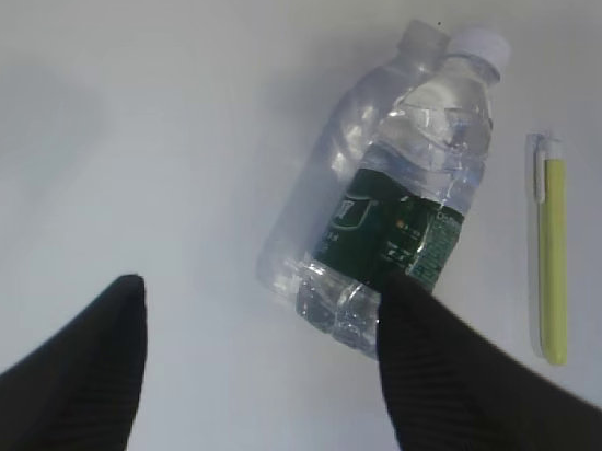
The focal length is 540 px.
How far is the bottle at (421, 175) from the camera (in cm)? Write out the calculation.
Physical size ≈ 17.6 cm
Opposite edges: (337, 339), (494, 34)
Size in pixels = √((494 − 337)² + (339 − 34)²) = 343 px
Depth = focal length × physical size ÷ size in pixels = 540 × 17.6 ÷ 343 = 27.7 cm
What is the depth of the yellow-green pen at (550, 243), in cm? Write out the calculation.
Physical size ≈ 12.9 cm
Opposite edges: (549, 138), (552, 363)
Size in pixels = √((552 − 549)² + (363 − 138)²) = 225 px
Depth = focal length × physical size ÷ size in pixels = 540 × 12.9 ÷ 225 = 31.0 cm
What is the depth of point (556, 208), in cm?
31.0
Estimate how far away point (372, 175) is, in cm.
27.0
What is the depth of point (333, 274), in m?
0.262
